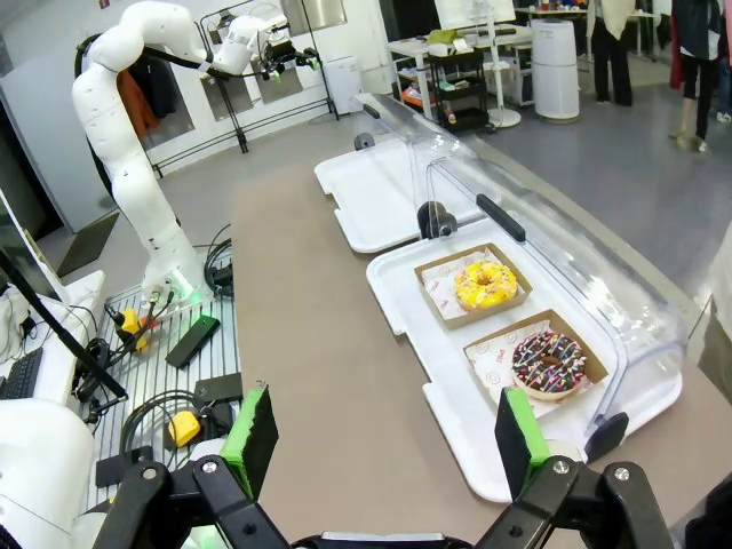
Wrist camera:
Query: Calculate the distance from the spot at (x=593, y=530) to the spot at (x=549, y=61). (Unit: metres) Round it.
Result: Roughly 3.57 metres.
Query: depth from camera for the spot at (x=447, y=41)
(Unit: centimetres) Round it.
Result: Roughly 267 centimetres.
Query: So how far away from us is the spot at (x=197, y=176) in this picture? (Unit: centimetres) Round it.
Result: Roughly 360 centimetres.
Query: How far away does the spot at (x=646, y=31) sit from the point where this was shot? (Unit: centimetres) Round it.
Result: Roughly 431 centimetres.
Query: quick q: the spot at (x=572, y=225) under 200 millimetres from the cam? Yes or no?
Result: No.
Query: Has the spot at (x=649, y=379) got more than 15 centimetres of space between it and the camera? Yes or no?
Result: Yes.
